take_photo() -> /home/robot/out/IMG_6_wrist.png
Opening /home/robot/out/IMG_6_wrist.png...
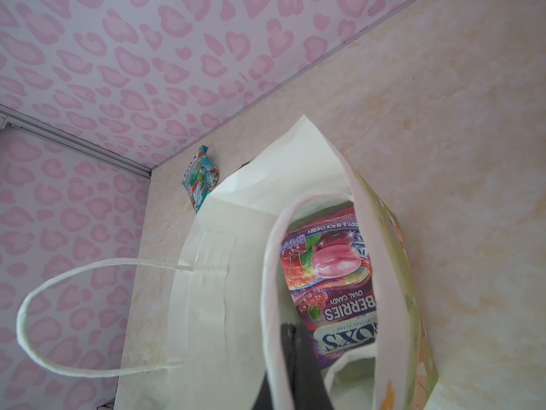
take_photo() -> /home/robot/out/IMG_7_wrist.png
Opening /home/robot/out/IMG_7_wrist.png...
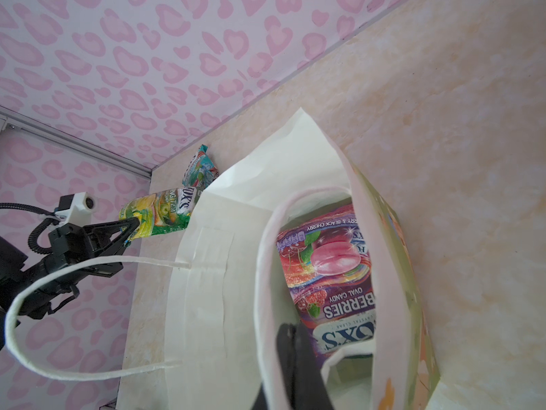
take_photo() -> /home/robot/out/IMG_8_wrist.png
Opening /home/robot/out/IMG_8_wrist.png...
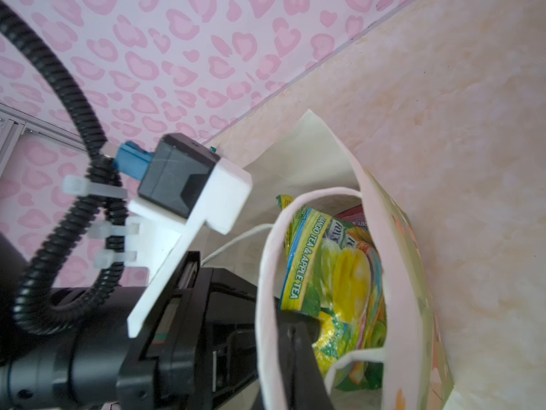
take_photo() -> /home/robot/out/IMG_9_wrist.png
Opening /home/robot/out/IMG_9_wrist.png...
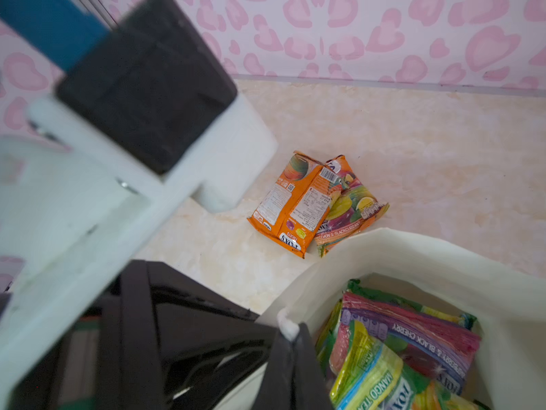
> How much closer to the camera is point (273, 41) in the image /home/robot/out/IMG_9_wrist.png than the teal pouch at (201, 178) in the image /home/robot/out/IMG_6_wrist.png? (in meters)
0.115 m
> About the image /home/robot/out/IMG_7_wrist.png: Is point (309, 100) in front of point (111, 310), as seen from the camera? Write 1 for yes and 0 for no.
1
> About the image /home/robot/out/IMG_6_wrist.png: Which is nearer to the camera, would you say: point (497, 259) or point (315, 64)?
point (497, 259)
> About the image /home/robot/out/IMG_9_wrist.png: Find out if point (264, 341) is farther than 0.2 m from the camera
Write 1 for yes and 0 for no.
0
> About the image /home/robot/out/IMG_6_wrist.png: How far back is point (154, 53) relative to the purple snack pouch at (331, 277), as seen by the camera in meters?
approx. 0.326 m
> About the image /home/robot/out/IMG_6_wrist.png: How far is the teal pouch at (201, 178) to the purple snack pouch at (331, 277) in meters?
approx. 0.498 m
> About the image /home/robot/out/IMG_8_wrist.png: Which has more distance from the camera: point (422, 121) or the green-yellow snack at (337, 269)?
point (422, 121)
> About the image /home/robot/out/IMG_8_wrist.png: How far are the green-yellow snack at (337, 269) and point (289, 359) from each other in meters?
approx. 0.098 m
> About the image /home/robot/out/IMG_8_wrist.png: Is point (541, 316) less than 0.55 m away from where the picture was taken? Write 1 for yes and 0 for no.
1
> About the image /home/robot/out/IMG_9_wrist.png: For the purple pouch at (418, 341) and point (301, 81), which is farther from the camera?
point (301, 81)
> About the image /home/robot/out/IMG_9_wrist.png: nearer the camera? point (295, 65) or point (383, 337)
point (383, 337)
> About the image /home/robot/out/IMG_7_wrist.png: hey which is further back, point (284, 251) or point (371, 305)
point (284, 251)
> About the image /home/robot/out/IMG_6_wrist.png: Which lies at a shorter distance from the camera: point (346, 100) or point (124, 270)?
point (346, 100)
